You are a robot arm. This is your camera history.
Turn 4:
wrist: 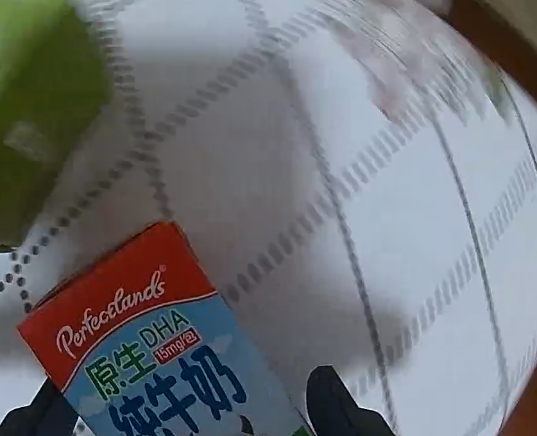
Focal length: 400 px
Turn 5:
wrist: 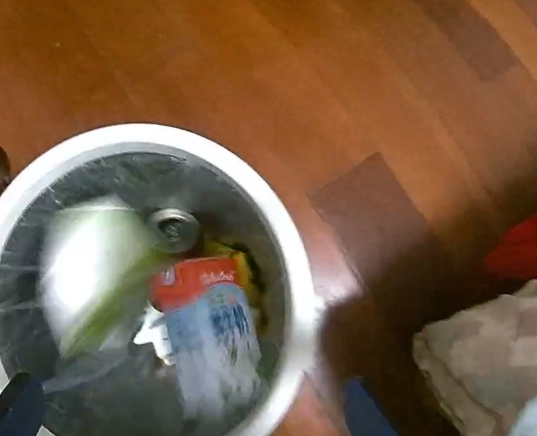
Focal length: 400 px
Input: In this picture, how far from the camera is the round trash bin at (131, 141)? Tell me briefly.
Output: About 253 mm from the camera.
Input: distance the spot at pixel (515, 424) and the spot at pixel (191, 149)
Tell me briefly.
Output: Just about 236 mm.
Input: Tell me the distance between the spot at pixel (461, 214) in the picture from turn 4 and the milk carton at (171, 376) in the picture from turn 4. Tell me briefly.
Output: Close to 138 mm.
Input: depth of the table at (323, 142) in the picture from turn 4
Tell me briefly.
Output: 156 mm or so.
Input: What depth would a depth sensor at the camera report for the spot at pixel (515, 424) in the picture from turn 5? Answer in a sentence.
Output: The depth is 126 mm.
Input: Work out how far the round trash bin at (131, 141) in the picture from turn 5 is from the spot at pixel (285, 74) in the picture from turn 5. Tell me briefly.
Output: approx 361 mm
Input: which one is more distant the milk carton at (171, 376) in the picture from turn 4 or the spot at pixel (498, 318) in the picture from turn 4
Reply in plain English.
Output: Looks like the spot at pixel (498, 318) in the picture from turn 4.
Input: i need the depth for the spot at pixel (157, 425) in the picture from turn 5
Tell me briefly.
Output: Maybe 280 mm.
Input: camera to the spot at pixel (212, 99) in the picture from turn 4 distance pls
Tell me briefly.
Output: Close to 152 mm.
